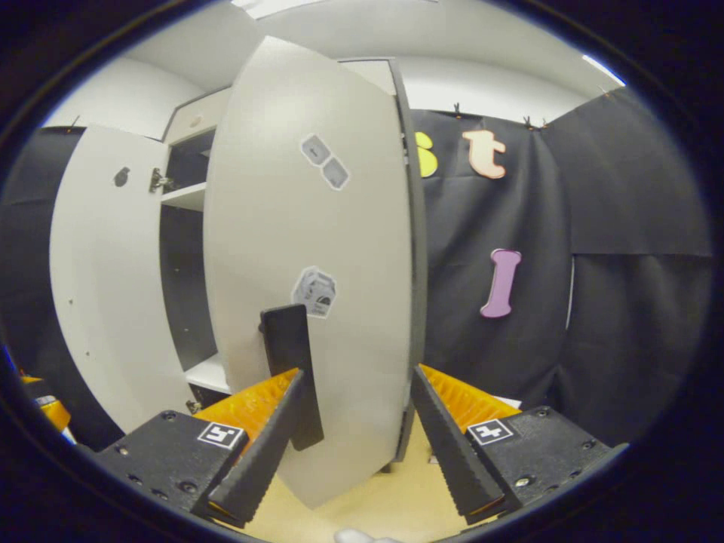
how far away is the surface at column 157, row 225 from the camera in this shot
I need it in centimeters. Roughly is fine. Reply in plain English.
The surface at column 157, row 225 sits 35 cm from the camera.
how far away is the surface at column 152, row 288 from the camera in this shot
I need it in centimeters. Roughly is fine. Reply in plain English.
The surface at column 152, row 288 sits 34 cm from the camera.
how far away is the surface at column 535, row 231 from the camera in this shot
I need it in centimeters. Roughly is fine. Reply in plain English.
The surface at column 535, row 231 sits 77 cm from the camera.
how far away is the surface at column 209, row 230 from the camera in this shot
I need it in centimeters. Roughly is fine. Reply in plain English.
The surface at column 209, row 230 sits 19 cm from the camera.
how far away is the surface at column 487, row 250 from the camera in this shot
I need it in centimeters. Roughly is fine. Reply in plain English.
The surface at column 487, row 250 sits 81 cm from the camera.
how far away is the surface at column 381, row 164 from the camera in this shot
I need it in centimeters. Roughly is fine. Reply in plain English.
The surface at column 381, row 164 sits 29 cm from the camera.
